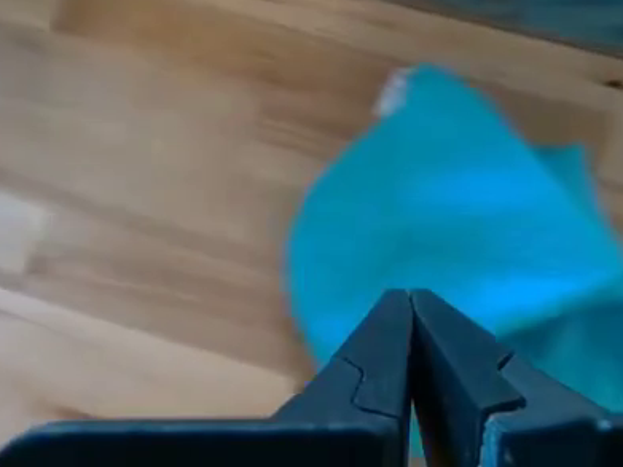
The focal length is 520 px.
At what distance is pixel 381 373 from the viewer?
69 millimetres

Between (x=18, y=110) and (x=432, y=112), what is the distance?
211 millimetres

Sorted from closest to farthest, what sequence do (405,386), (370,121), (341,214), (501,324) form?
(405,386) → (501,324) → (341,214) → (370,121)

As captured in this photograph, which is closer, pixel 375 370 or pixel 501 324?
pixel 375 370

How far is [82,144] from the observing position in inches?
10.74

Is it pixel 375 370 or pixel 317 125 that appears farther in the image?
pixel 317 125

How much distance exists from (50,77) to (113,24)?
0.042 meters

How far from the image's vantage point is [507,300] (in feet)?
0.632

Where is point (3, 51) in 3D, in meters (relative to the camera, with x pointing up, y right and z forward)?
(0.095, -0.158, 0.282)

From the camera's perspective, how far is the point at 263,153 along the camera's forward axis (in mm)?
260

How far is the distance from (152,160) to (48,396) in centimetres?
12.4

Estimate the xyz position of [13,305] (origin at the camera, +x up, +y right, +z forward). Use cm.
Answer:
(-3.5, -14.5, 27.0)

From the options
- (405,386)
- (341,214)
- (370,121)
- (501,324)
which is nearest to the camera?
(405,386)

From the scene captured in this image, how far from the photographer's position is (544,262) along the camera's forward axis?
0.191 metres

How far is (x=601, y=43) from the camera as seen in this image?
0.241 m

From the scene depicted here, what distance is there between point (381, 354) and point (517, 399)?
0.066 ft

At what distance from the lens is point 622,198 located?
236 millimetres

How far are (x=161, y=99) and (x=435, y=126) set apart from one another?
0.142m

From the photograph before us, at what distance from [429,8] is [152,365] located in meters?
0.223

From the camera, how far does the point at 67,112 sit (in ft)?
0.903

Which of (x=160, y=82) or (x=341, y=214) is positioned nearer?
(x=341, y=214)

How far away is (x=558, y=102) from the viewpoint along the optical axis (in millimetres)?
243

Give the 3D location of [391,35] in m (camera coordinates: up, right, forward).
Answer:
(0.100, 0.041, 0.257)
